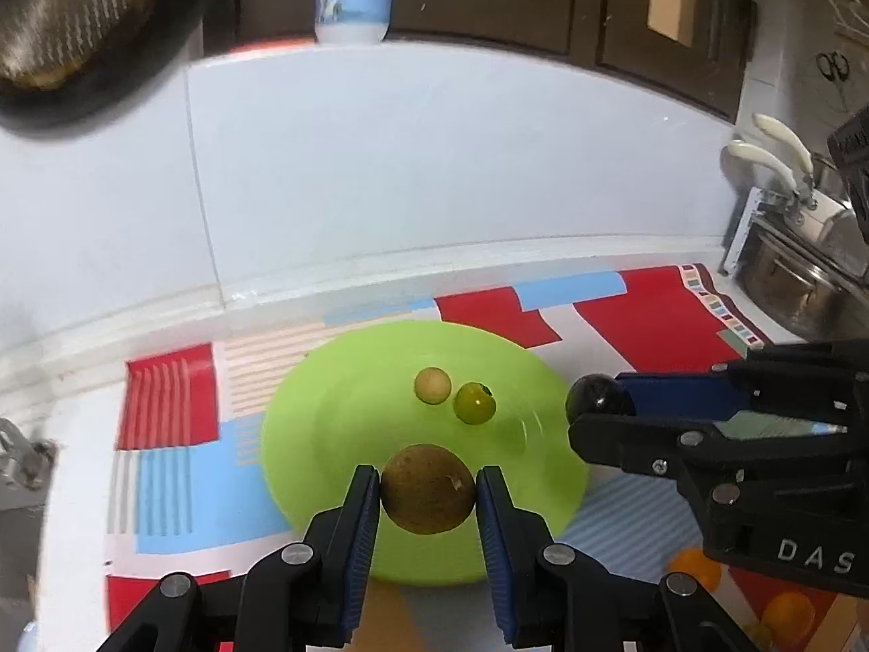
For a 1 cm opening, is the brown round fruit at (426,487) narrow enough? Nope.
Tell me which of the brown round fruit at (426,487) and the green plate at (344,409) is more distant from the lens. The green plate.
